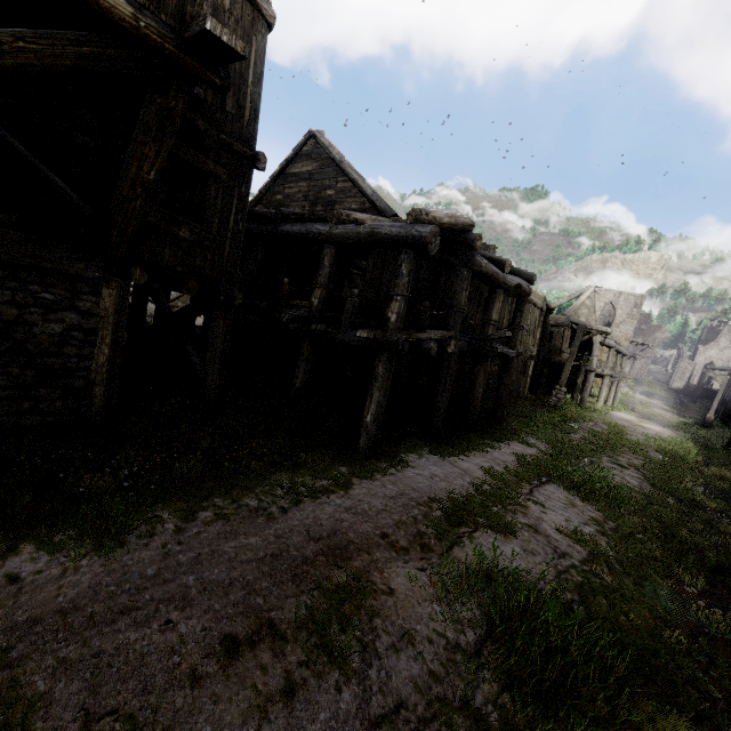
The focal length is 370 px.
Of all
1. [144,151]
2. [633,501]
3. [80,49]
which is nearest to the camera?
[80,49]

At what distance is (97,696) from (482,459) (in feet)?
24.4

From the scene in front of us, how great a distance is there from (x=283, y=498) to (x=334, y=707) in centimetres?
272

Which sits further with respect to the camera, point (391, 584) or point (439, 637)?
point (391, 584)

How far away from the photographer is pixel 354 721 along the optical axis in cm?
274

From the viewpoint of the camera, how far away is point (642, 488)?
369 inches

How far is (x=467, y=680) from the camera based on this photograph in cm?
324

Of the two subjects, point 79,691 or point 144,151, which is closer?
point 79,691

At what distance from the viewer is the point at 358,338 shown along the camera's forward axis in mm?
7926

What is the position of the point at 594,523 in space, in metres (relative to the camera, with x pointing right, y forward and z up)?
(4.13, 6.59, -2.85)

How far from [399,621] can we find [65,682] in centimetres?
272

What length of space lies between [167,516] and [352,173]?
36.0 ft

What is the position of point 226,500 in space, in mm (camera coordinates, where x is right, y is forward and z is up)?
(-1916, 5047, -1869)

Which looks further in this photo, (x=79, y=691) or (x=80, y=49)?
(x=80, y=49)

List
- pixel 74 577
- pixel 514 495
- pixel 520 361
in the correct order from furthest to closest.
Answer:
pixel 520 361 > pixel 514 495 > pixel 74 577

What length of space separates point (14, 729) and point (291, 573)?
2.19 metres

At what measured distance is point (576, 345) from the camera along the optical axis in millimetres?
19984

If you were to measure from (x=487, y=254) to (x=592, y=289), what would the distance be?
23.1m

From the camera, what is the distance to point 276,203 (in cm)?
1445

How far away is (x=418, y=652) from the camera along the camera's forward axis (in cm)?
340

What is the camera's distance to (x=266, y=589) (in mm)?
3707

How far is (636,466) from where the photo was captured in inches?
446

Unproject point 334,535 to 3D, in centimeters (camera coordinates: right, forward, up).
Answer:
(-41, 472, -219)
